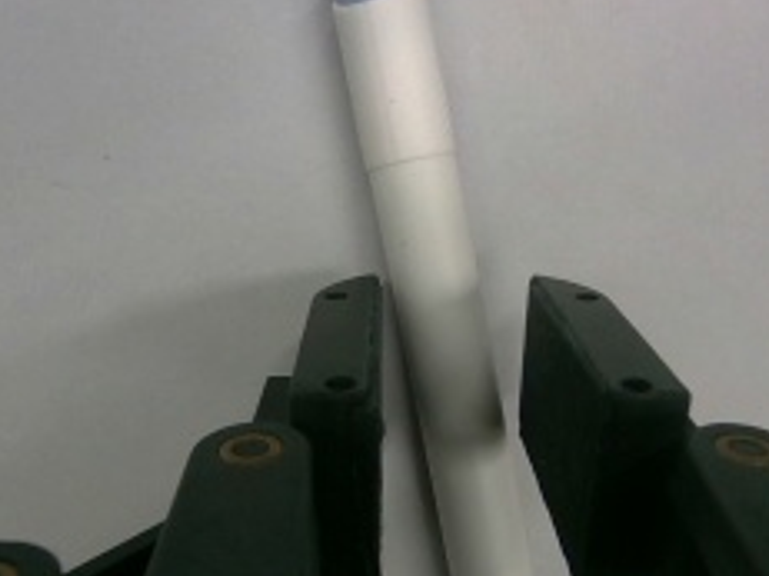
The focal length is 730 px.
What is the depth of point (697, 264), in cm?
12.4
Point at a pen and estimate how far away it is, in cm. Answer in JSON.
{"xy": [441, 307], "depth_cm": 9.6}
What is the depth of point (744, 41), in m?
0.119
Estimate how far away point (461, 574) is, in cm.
10.7
